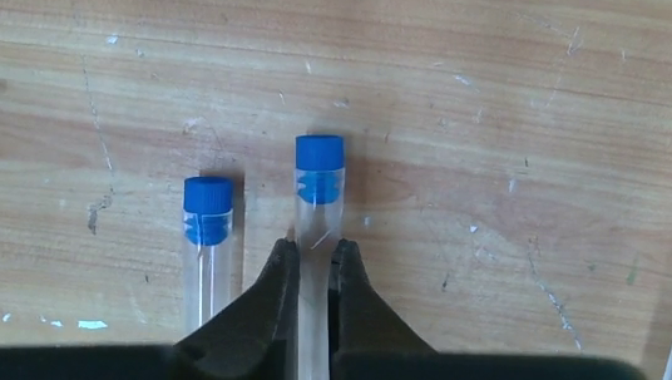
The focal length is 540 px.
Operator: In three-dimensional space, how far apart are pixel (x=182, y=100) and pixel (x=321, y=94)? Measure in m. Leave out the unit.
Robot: 0.038
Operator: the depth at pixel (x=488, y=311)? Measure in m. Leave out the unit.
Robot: 0.153
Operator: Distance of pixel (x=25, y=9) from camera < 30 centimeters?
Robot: Yep
